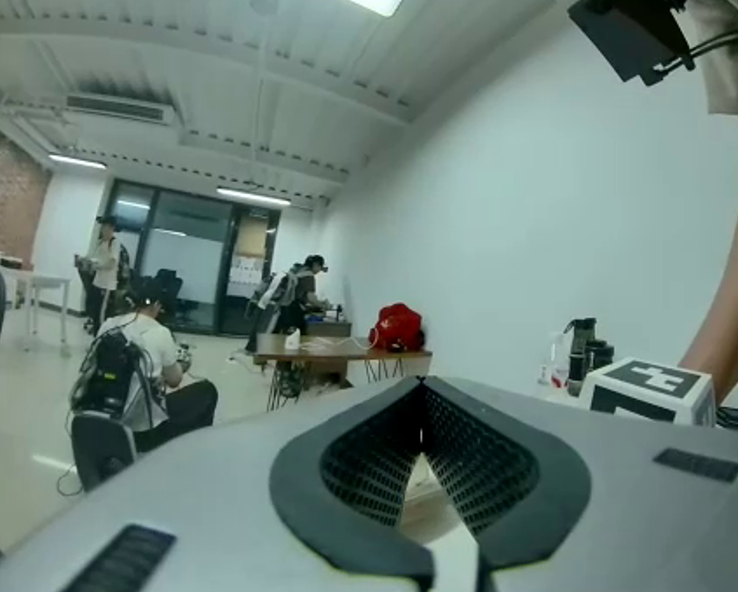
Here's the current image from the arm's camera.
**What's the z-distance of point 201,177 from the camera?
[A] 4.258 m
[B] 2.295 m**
A

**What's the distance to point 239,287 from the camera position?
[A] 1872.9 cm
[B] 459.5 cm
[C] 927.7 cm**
B

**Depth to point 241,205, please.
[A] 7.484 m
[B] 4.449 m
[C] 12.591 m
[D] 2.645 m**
B

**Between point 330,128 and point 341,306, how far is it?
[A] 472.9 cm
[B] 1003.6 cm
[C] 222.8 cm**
C

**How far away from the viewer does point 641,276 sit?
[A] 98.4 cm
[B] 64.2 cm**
B

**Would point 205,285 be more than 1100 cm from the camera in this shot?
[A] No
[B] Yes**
A

